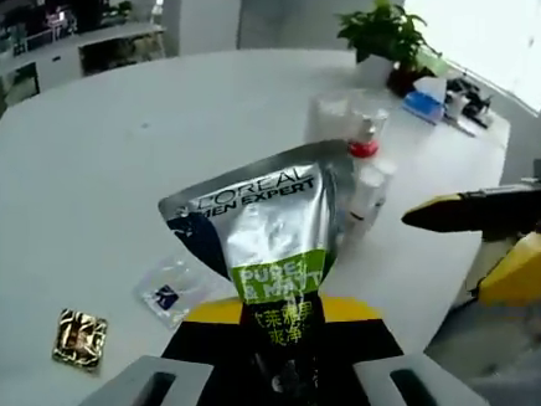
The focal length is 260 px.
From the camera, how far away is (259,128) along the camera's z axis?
52.1 centimetres

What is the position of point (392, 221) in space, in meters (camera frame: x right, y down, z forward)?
(0.185, 0.030, 0.369)

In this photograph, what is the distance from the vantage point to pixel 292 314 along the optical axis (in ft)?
0.326

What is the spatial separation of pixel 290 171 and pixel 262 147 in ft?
1.184

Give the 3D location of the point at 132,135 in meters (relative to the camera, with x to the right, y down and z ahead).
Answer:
(-0.276, -0.129, 0.458)

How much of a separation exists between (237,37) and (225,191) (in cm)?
309.5

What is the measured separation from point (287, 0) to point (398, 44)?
2322mm

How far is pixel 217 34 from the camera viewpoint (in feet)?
7.707

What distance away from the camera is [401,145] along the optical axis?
55.6cm

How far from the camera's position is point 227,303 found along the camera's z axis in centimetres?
10.2

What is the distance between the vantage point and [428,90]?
0.691 m

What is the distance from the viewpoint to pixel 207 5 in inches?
79.85

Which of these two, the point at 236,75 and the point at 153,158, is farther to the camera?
the point at 236,75

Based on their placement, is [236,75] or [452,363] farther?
[236,75]

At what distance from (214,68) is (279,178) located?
2.831 feet

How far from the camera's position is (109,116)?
512 mm

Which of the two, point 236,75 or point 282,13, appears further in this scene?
point 282,13

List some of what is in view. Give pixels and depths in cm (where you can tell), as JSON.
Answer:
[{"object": "gold square packet", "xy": [81, 337], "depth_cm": 19.3}, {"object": "small clear sachet", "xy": [164, 292]}, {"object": "potted plant", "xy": [385, 26], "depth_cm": 74.5}, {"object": "red collar", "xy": [362, 148], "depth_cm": 25.8}, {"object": "white tube", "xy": [370, 193], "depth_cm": 23.5}, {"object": "white table", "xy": [75, 190], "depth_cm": 33.5}]
